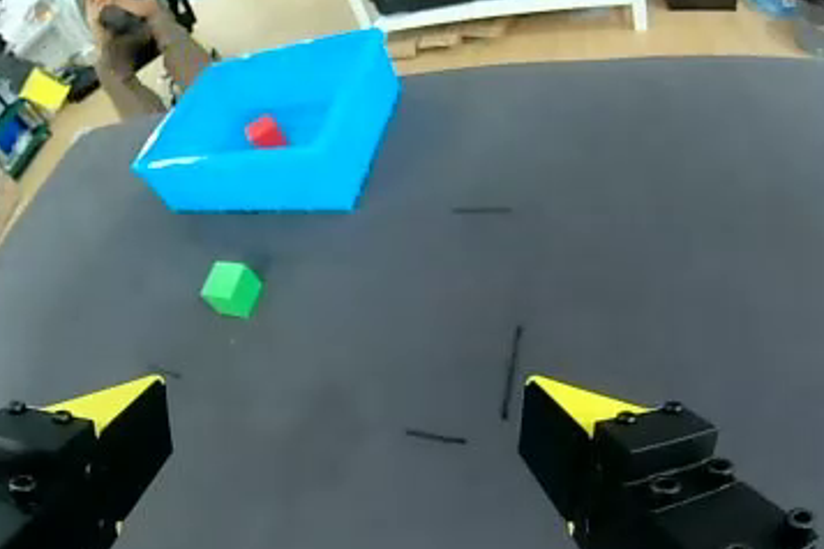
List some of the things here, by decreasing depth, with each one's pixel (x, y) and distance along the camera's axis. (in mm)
1. blue box: [333, 98], 502 mm
2. red cube: [264, 132], 459 mm
3. green cube: [231, 289], 350 mm

